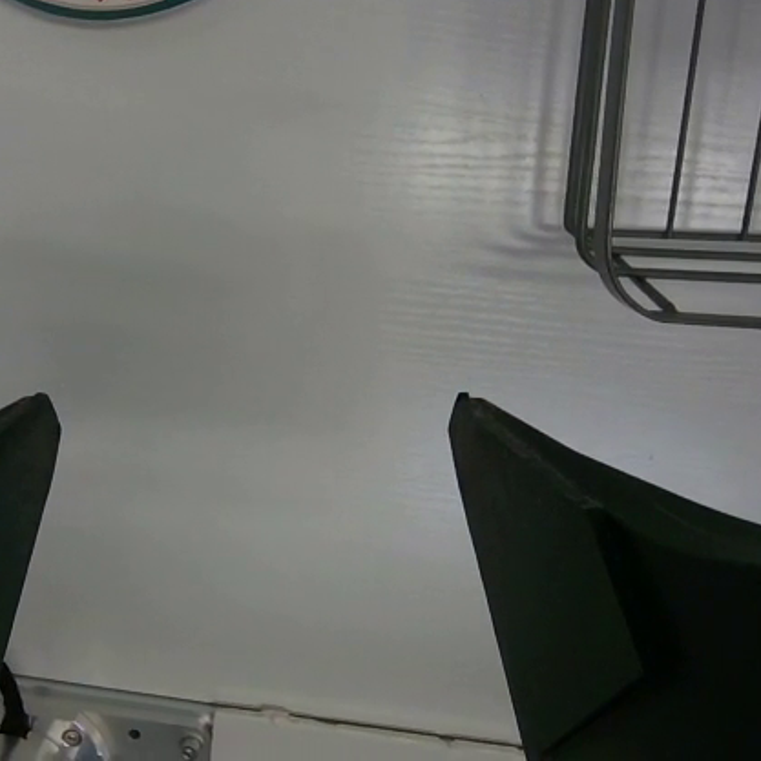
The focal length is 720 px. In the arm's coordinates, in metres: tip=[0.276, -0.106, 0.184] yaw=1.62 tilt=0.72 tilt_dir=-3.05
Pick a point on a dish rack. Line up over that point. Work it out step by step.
Dish rack: at (679, 223)
Going straight down, the gripper lands at: (282, 304)
Gap right in the image: about 0.172 m
Gap up in the image: about 0.036 m
Image right, in the arm's axes = (cos(yaw), sin(yaw)) = (cos(1.62), sin(1.62)) = (-0.049, 0.999)
Image up, in the arm's axes = (-sin(yaw), cos(yaw)) = (-0.999, -0.049)
Move = gap right * image right + gap up * image up = 0.172 * (-0.049, 0.999) + 0.036 * (-0.999, -0.049) = (-0.044, 0.170) m
Target = tip + move = (0.276, -0.106) + (-0.044, 0.170) = (0.232, 0.064) m
Length of the move = sqrt((-0.044)^2 + 0.170^2) = 0.176 m
Lined up before moving (within 0.02 m)? 0.176 >= 0.02, so no
